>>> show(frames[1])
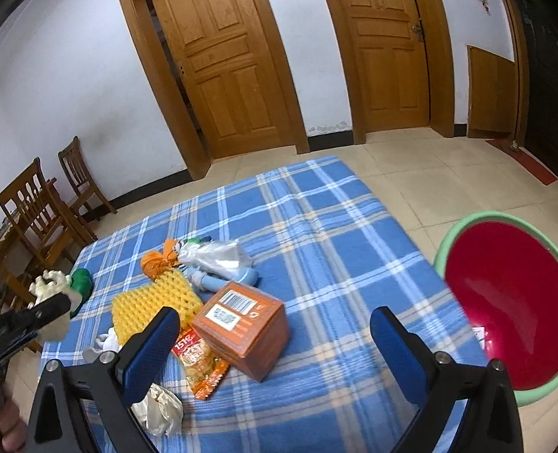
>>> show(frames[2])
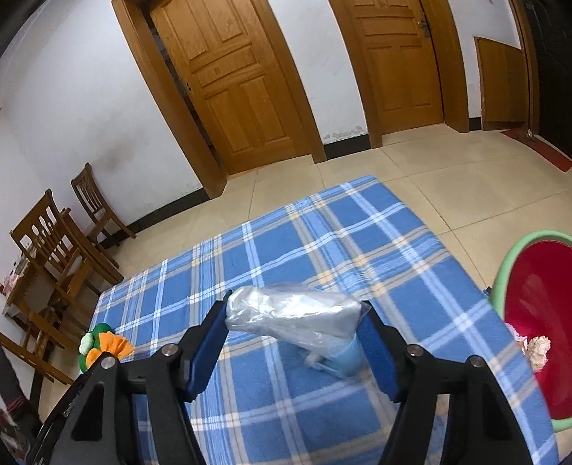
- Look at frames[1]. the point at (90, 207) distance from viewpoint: 192 cm
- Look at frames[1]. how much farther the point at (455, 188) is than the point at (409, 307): 89 cm
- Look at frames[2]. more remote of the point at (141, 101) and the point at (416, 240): the point at (141, 101)
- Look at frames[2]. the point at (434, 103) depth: 151 cm
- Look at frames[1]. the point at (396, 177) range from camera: 123 cm
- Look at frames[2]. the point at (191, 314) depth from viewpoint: 24 cm
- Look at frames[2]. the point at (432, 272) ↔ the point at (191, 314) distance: 26 cm
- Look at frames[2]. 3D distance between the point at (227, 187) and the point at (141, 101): 105 cm
